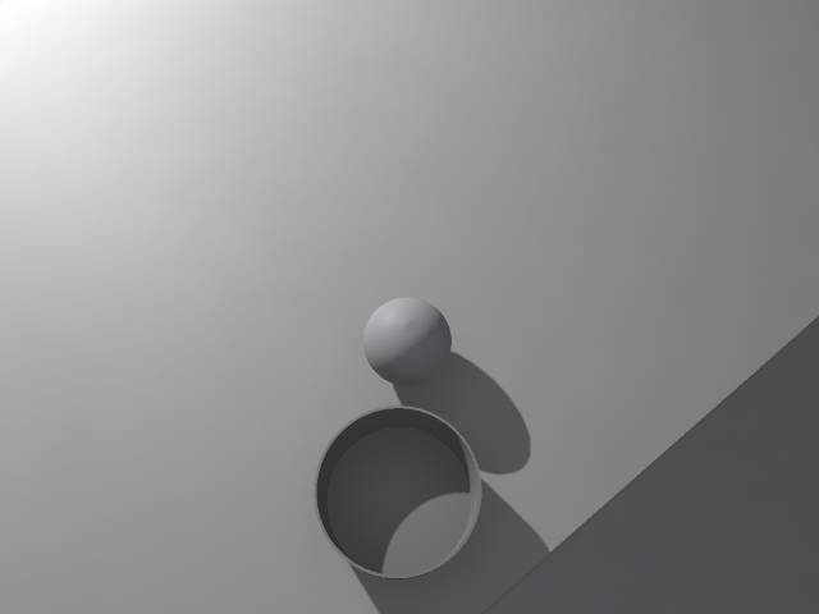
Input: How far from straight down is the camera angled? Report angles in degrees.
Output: 28°
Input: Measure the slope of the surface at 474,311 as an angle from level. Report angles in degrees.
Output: 0°
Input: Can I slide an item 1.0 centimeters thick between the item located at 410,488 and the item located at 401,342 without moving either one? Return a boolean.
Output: true
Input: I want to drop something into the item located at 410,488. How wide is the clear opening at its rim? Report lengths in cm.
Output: 10.5 centimeters
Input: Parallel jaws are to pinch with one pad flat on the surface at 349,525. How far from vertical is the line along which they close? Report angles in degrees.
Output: 0°
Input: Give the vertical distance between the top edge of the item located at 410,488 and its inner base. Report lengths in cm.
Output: 4.0 centimeters
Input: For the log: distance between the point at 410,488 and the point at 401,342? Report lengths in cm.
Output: 10.6 centimeters
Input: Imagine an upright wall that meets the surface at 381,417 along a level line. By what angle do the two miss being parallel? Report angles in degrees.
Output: 2°
